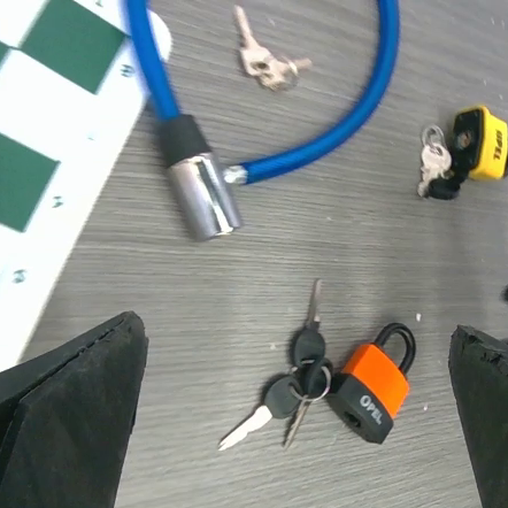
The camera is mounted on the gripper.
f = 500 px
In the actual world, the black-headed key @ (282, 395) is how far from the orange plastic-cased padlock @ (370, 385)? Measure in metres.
Around 0.053 metres, point to point.
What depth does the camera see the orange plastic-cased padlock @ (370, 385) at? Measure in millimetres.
Maybe 289 millimetres.
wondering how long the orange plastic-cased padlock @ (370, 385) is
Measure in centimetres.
Around 7.3 centimetres, longest side.
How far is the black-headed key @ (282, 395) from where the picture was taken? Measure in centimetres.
The black-headed key @ (282, 395) sits about 27.5 centimetres away.
